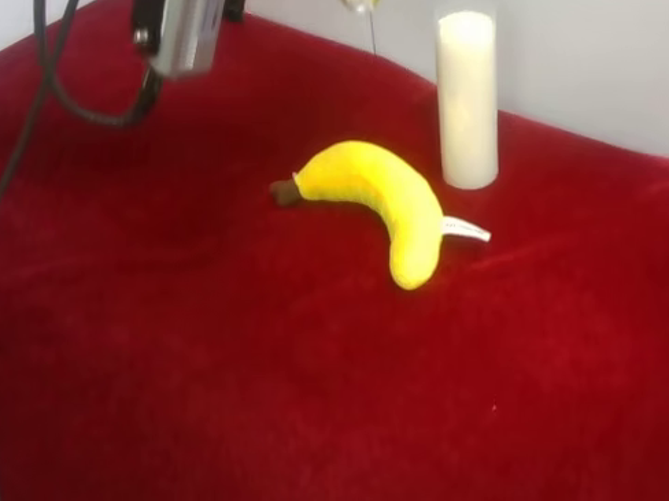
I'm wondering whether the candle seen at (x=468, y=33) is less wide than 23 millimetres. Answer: No
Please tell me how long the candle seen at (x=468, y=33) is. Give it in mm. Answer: close to 147 millimetres
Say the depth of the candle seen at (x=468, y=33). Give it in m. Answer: I'd say 0.629 metres.
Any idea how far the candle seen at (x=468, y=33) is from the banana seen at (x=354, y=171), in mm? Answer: Looks like 144 millimetres.
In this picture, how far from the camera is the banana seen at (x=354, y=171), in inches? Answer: About 26.9 inches from the camera.
